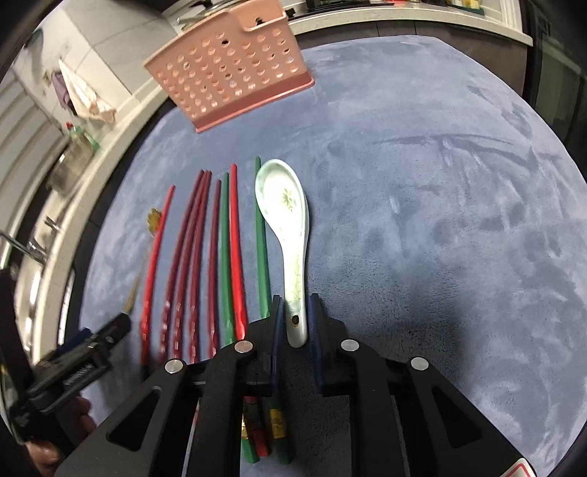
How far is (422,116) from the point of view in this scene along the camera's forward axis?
0.525 ft

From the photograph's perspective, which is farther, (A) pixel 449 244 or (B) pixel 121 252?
(B) pixel 121 252

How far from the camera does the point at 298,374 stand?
0.113 metres

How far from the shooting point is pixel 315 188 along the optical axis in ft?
0.538

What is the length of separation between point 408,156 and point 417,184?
2.8 cm

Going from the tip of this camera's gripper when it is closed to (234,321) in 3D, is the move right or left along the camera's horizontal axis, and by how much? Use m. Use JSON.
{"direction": "left", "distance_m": 0.041}

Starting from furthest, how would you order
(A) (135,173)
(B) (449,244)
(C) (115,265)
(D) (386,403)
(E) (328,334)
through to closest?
(A) (135,173)
(C) (115,265)
(B) (449,244)
(E) (328,334)
(D) (386,403)

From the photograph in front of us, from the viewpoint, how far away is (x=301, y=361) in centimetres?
11.6

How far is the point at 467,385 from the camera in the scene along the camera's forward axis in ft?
0.249

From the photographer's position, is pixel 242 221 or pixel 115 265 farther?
pixel 115 265

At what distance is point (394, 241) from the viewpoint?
0.127 meters

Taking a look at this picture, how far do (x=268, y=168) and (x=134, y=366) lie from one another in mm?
219

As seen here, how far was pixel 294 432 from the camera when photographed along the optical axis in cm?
9.7

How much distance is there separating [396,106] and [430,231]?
141 millimetres

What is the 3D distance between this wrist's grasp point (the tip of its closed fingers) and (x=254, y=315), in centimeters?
3.0

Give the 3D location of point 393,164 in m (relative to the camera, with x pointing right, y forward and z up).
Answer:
(0.073, 0.149, 0.061)

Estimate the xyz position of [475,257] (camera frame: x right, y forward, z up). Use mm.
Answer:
(106, 103, -6)

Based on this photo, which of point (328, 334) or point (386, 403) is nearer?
point (386, 403)

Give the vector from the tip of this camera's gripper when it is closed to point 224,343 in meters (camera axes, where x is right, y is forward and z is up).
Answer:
(-0.047, 0.003, -0.026)

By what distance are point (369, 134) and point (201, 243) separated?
0.171m

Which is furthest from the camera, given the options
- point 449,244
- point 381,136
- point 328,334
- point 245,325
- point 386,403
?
point 381,136

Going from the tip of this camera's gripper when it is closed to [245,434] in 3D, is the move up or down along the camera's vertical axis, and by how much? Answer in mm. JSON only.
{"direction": "down", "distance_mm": 77}

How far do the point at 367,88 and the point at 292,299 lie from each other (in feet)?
0.784

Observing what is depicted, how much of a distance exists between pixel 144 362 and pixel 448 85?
1.414 ft

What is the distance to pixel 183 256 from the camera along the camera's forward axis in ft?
0.611

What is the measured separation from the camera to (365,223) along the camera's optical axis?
0.454 ft

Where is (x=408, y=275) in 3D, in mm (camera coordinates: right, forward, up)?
(63, 115, -16)
